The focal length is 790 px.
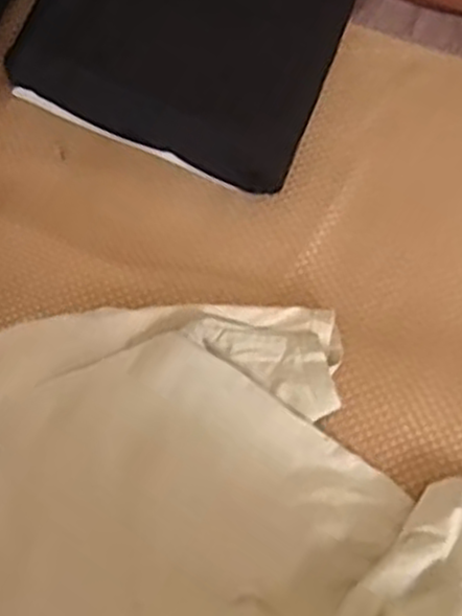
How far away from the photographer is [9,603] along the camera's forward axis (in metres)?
0.468

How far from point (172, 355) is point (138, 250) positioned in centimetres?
10.5

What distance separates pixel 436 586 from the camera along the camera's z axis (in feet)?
1.808

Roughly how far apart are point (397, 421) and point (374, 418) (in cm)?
1.7

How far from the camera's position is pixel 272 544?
548 millimetres

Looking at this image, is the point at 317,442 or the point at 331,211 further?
the point at 331,211

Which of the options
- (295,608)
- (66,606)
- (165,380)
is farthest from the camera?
(165,380)

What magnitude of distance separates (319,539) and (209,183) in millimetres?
294

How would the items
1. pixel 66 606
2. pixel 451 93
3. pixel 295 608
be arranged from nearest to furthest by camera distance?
pixel 66 606 → pixel 295 608 → pixel 451 93

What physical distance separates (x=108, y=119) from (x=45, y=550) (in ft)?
1.039

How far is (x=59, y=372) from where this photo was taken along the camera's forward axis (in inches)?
22.39

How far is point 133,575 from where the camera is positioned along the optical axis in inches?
19.89

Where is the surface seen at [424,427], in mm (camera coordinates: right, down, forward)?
(140, 87, 616)

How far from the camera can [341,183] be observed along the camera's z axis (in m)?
0.687

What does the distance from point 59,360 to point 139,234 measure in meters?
0.135

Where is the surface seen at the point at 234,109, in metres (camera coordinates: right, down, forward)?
(0.002, -0.163, 0.649)

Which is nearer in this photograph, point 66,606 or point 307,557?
point 66,606

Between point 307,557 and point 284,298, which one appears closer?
point 307,557

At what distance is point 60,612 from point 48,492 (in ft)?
0.251

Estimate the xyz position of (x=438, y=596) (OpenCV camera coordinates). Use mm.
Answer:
(131, 185, 547)

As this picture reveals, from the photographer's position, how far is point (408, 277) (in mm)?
660

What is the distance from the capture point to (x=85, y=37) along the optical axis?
2.030 feet

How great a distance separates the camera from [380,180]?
27.29 inches
